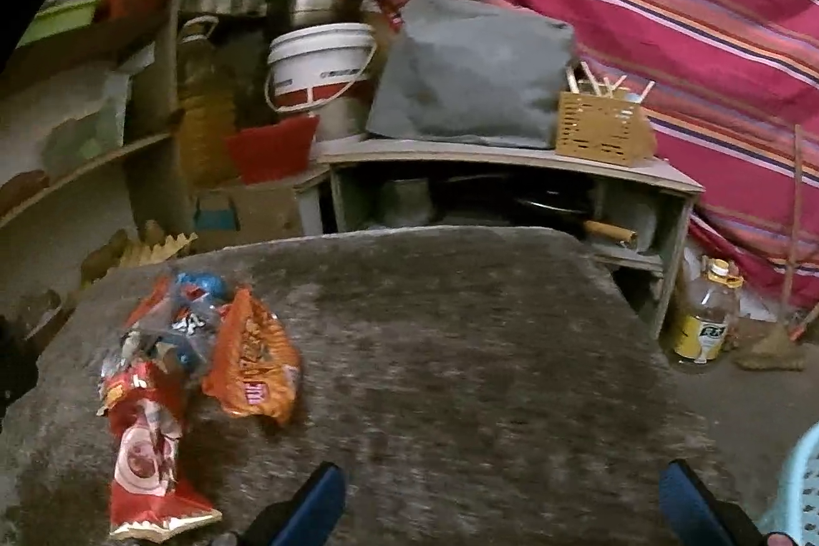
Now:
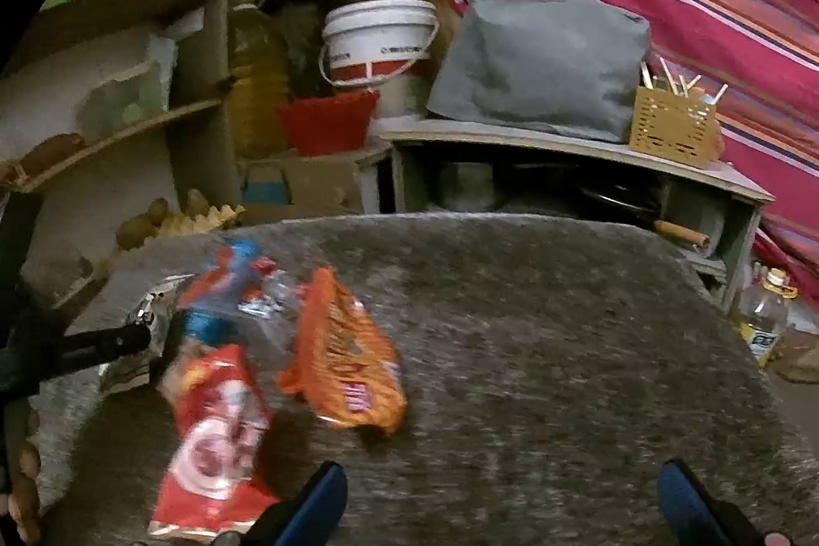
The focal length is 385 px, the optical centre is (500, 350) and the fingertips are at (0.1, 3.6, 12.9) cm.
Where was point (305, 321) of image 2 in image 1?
[223, 335]
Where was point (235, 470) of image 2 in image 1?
[164, 471]
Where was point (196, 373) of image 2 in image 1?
[121, 386]
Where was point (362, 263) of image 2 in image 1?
[285, 281]
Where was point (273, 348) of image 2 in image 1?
[199, 359]
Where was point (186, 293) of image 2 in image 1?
[130, 317]
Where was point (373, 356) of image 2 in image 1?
[278, 361]
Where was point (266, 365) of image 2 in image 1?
[195, 374]
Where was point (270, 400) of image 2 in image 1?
[199, 404]
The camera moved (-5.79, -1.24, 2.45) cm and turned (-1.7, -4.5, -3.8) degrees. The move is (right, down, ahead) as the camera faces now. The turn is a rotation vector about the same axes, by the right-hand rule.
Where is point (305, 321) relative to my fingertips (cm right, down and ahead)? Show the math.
In image 1: (223, 335)
Lens distortion: too large to triangulate
Estimated depth ~ 20.6 cm
Right of the camera ~ -11.5 cm
Down from the camera ~ -1.7 cm
From the fingertips = (right, down, depth) - fingertips = (-11.5, -1.7, 20.6) - (0.1, 3.6, 12.9) = (-11.6, -5.3, 7.7) cm
Between the fingers? no
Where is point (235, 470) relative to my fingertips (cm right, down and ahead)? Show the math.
In image 1: (164, 471)
Lens distortion: too large to triangulate
Estimated depth ~ 12.0 cm
Right of the camera ~ -10.5 cm
Down from the camera ~ 4.7 cm
From the fingertips = (right, down, depth) - fingertips = (-10.5, 4.7, 12.0) - (0.1, 3.6, 12.9) = (-10.6, 1.1, -0.9) cm
Between the fingers? no
